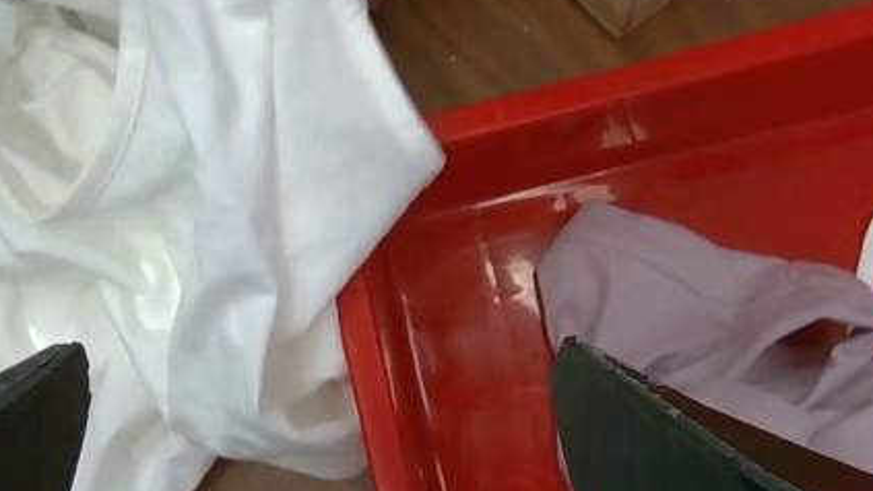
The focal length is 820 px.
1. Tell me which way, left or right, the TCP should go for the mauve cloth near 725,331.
right
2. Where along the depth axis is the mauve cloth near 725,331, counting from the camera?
around 32.1 cm
